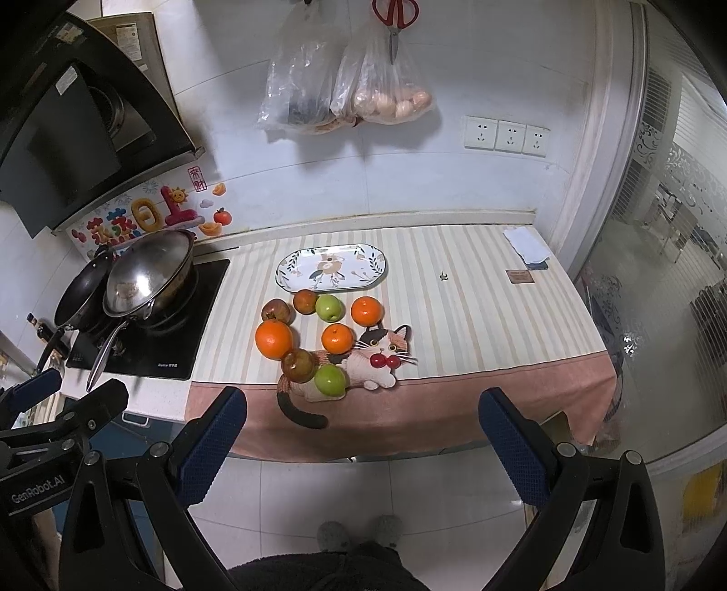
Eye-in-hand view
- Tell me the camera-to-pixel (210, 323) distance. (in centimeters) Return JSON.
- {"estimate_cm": 64.5}
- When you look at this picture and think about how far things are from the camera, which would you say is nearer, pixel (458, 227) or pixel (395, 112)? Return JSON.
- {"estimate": "pixel (395, 112)"}
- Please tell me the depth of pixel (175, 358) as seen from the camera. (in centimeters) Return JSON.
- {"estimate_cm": 58.1}
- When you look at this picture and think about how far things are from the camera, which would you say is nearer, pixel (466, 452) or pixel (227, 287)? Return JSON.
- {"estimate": "pixel (227, 287)"}
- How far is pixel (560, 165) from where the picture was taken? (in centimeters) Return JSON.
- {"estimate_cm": 61.7}
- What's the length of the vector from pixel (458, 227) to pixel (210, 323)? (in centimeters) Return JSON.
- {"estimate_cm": 75.3}
